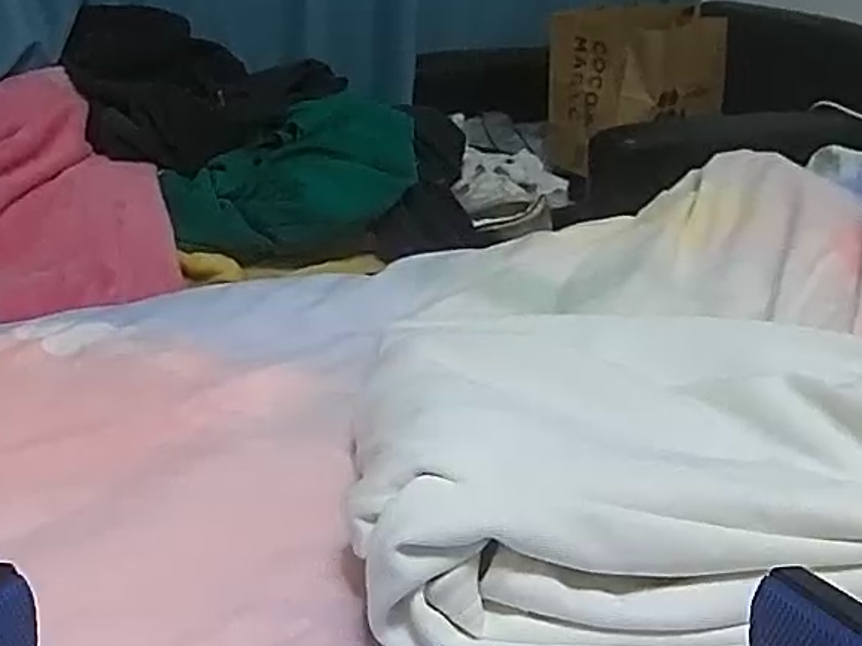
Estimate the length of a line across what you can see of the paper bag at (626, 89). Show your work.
Real size ~ 30.7 cm
Opposite edges: (548, 87), (722, 92)
Apparent size = sqrt((722 - 548)**2 + (92 - 87)**2) = 174 px
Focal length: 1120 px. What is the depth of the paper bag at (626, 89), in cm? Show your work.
Distance from the camera = focal length * real size / apparent size = 1120 * 30.7 / 174 = 197.6 cm
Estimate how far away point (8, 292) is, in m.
1.357
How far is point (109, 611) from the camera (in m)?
0.512
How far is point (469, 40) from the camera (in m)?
2.096
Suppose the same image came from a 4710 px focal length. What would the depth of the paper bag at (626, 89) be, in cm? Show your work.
Distance from the camera = focal length * real size / apparent size = 4710 * 30.7 / 174 = 831.0 cm
